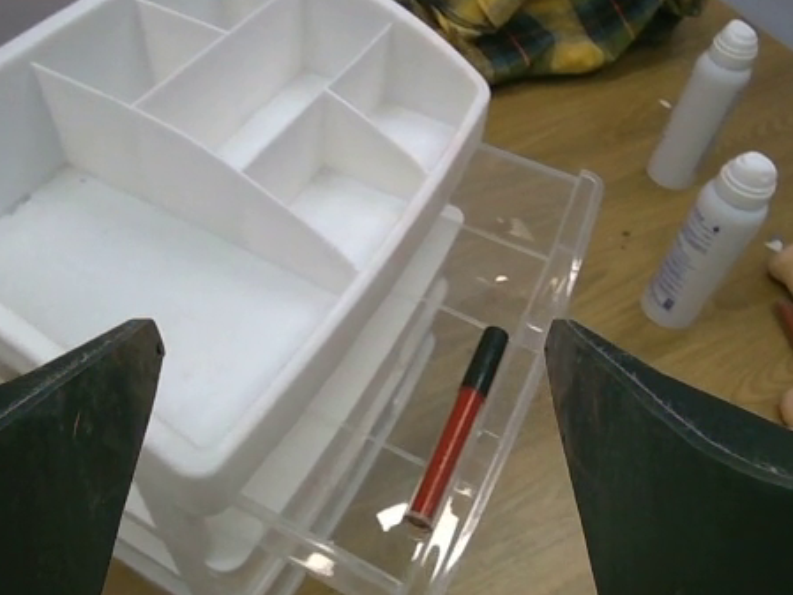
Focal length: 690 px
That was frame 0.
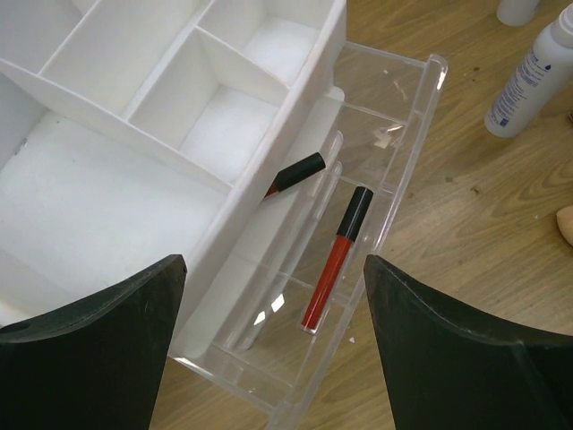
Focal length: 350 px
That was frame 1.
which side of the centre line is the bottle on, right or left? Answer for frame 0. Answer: Right.
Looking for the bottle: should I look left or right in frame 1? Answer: Right.
